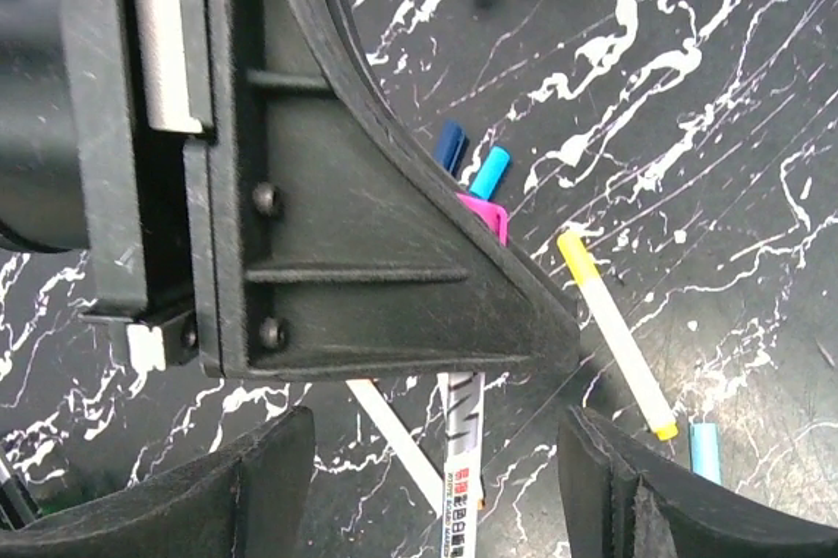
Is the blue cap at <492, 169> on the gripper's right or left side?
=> right
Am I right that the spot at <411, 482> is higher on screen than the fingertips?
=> no
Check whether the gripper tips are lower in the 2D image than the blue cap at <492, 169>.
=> yes
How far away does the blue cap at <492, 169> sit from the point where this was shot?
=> 33.8 centimeters
